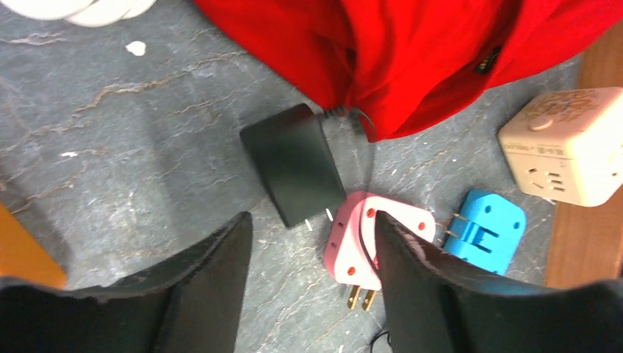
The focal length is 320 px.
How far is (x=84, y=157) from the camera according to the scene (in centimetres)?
13.9

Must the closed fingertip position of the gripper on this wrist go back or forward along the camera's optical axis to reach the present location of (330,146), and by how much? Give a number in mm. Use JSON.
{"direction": "forward", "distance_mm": 34}

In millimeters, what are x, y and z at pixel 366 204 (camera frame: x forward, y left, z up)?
(180, -29, -15)

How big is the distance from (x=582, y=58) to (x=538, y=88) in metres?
0.051

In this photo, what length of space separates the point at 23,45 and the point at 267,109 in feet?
0.331

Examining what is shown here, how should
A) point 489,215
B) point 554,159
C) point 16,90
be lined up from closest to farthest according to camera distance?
1. point 16,90
2. point 554,159
3. point 489,215

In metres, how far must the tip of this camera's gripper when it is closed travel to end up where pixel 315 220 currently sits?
0.039

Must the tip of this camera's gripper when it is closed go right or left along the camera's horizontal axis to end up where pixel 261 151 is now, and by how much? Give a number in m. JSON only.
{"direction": "left", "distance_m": 0.023}

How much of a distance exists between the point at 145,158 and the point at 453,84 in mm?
170

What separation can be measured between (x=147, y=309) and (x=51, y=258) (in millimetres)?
122

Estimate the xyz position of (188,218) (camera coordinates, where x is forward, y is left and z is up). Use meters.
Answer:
(0.161, 0.065, -0.021)

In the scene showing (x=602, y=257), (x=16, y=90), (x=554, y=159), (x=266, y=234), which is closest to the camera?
(x=16, y=90)

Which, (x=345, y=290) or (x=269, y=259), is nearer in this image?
(x=269, y=259)

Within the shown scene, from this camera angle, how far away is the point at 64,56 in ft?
0.427

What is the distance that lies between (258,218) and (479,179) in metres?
0.164

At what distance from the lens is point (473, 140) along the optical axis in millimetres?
224

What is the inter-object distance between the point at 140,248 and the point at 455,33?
0.596 feet

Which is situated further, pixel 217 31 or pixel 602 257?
pixel 602 257

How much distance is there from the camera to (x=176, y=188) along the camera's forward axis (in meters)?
0.156

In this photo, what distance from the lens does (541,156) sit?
0.205 m

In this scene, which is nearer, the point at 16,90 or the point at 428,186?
the point at 16,90

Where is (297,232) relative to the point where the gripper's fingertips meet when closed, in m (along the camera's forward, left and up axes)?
(0.036, 0.009, -0.013)

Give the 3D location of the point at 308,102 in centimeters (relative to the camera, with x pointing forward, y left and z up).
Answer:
(17.4, 0.4, 4.1)

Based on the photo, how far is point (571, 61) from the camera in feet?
0.814

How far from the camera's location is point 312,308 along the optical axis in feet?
0.651

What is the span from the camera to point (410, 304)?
0.307 ft

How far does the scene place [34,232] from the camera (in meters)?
0.137
